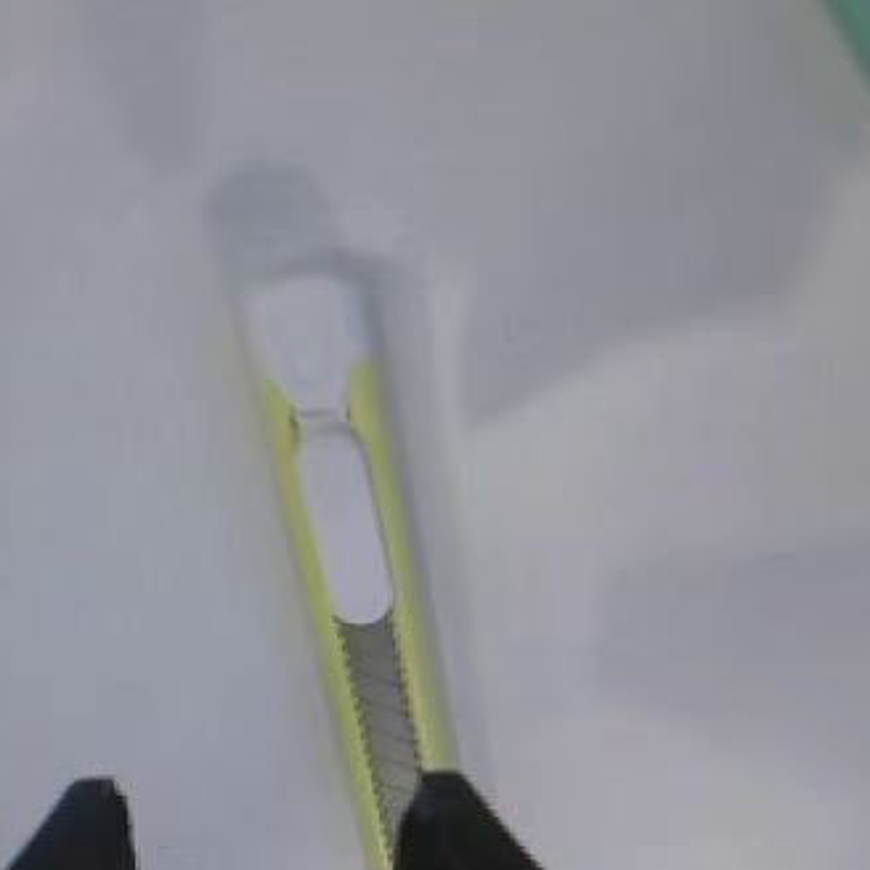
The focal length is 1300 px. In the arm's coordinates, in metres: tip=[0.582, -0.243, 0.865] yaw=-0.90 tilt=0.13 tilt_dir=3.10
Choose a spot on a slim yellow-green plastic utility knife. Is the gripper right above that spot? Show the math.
Slim yellow-green plastic utility knife: pixel (351, 592)
Where the gripper would land: (287, 522)
Offset right in the image: about 0.009 m
Offset up in the image: about -0.010 m
Image right, in the arm's axes = (cos(yaw), sin(yaw)) = (cos(-0.90), sin(-0.90)) = (0.622, -0.783)
Image up, in the arm's axes = (-sin(yaw), cos(yaw)) = (0.783, 0.622)
Move = offset right * image right + offset up * image up = 0.009 * (0.622, -0.783) + (-0.010) * (0.783, 0.622) = (-0.002, -0.013) m
New position = tip + move = (0.582, -0.243) + (-0.002, -0.013) = (0.580, -0.256) m
Length of the move = sqrt((-0.002)^2 + (-0.013)^2) = 0.013 m
Lined up (within 0.02 m)? 0.013 < 0.02, so yes
